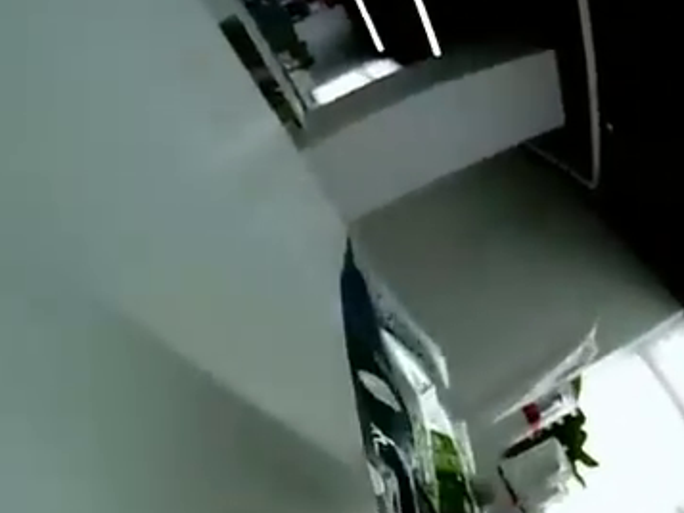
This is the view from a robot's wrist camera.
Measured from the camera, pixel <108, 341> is 108 mm away.
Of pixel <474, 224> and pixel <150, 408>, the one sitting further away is pixel <474, 224>.
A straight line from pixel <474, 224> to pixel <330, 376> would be 3333 mm long.
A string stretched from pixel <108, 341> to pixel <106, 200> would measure 64 mm.
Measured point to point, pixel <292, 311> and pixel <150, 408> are 191 mm apart.
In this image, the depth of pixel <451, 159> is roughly 2899 mm.
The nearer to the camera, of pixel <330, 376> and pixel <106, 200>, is pixel <106, 200>.
